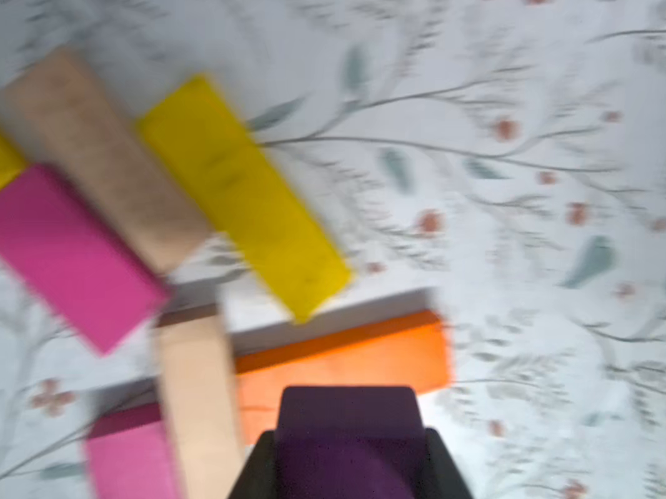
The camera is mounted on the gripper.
In the real world, how wide is the tan block @ (117, 173)? -> 25 mm.
What distance is the dark pink block @ (34, 223) from the camera at? -> 138 mm.
